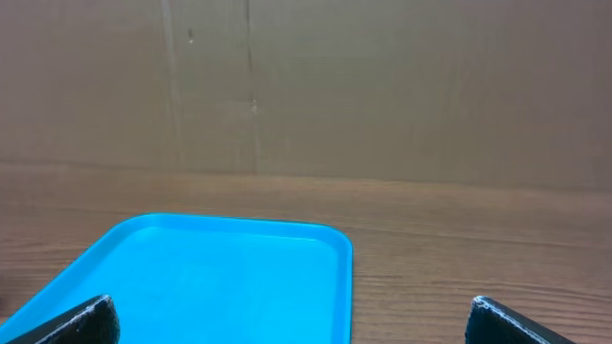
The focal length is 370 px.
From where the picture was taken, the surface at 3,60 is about 0.639 m away.
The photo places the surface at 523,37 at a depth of 0.524 m.
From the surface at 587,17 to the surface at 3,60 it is 0.935 m.
